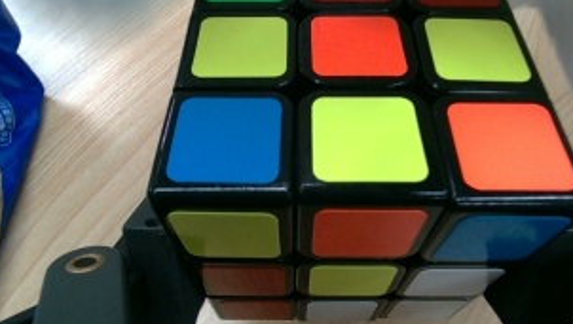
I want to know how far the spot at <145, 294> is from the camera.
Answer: 7.3 cm.
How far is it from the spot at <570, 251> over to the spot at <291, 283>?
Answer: 4.9 cm.
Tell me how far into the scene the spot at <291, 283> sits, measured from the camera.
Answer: 8.1 cm.
